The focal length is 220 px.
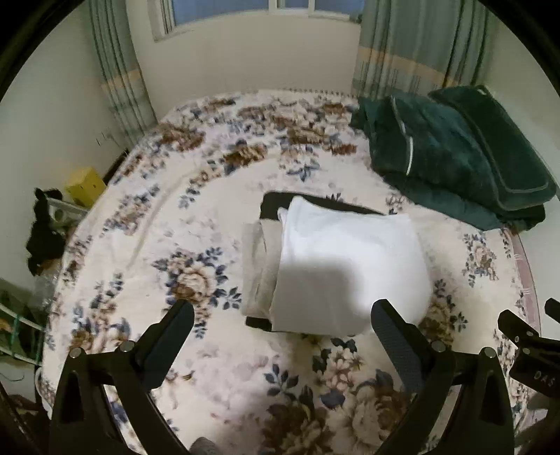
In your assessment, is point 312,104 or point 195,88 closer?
point 312,104

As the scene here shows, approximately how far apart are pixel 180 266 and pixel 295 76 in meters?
1.26

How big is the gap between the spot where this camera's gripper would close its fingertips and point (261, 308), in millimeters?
166

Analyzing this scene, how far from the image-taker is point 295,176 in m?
0.60

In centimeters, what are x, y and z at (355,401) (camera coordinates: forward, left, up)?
(30.7, -14.6, -30.8)

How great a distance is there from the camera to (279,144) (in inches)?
26.94

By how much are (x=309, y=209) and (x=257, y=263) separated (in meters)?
0.12

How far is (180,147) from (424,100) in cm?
98.5

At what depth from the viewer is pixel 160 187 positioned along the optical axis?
1.947 ft

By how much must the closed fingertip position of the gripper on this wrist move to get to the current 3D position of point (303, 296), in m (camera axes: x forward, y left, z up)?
(0.129, -0.030, -0.034)

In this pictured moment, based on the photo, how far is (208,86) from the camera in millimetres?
1134

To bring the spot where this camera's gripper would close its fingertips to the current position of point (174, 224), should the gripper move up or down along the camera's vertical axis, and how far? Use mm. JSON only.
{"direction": "up", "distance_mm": 79}

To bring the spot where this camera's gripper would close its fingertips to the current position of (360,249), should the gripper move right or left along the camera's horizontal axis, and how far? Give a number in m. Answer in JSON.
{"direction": "right", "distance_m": 0.111}

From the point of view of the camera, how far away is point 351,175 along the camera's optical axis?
60.7 centimetres

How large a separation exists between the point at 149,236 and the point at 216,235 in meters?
0.20

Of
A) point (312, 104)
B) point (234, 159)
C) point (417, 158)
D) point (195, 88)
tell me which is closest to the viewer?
point (417, 158)

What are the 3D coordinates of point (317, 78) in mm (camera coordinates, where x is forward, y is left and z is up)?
(1025, -235, 995)

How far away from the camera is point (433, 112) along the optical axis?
1.648 feet

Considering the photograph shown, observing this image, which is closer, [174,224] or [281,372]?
[281,372]

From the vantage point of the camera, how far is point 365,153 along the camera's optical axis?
664mm

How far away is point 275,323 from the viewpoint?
0.26 m

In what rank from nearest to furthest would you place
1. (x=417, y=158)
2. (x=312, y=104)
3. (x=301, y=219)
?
(x=301, y=219)
(x=417, y=158)
(x=312, y=104)

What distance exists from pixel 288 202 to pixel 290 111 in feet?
2.16

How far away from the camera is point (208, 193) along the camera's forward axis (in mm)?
568

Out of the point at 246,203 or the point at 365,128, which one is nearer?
the point at 246,203

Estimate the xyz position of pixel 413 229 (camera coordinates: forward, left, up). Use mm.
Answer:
(312, -226, 20)

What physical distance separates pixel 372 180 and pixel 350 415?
0.62m
